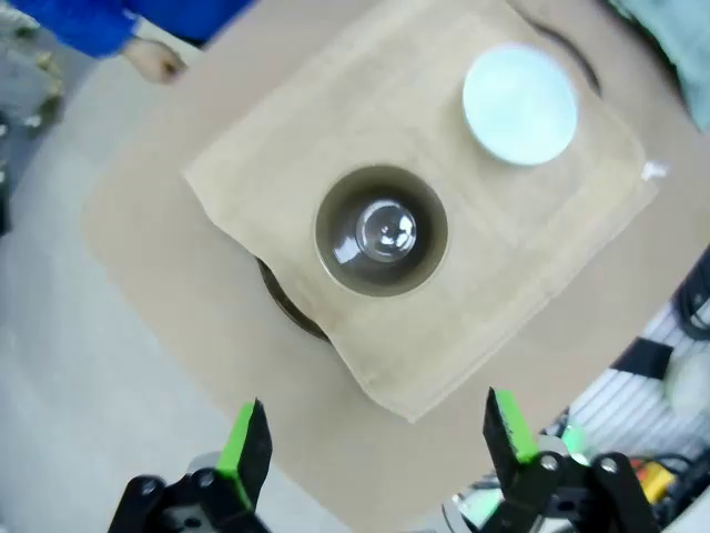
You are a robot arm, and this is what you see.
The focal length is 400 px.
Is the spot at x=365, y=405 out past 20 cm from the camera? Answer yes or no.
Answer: yes
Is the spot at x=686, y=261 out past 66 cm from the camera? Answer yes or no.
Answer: no
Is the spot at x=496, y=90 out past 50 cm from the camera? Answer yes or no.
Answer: no
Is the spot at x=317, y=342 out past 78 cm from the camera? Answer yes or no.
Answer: no
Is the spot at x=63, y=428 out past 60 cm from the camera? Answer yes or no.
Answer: yes
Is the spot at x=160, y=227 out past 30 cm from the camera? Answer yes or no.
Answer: yes
